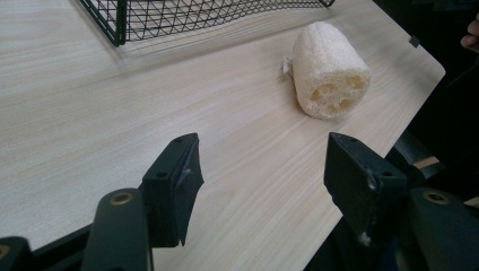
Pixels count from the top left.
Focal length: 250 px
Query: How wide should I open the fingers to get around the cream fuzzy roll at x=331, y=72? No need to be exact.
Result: I'd put it at 6 cm.
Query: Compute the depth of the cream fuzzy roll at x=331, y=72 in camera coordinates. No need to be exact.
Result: The cream fuzzy roll at x=331, y=72 sits about 20 cm away.
